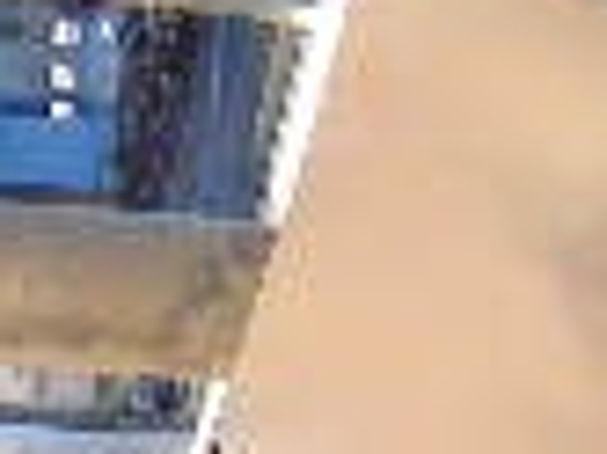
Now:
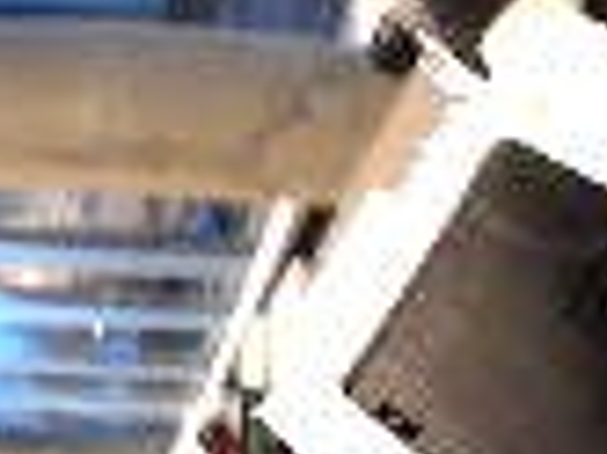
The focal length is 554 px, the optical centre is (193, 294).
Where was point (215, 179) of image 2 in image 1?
[137, 355]
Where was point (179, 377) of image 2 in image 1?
out of view
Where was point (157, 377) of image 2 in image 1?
out of view
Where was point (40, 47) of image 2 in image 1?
out of view
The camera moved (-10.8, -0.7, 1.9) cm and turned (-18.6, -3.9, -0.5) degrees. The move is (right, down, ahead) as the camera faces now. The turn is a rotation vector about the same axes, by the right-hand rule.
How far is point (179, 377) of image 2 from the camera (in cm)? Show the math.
Same point in image 1: out of view, so can't triangulate
Depth ≈ 530.3 cm
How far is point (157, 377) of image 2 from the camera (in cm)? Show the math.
Same point in image 1: out of view, so can't triangulate
Depth ≈ 528.5 cm
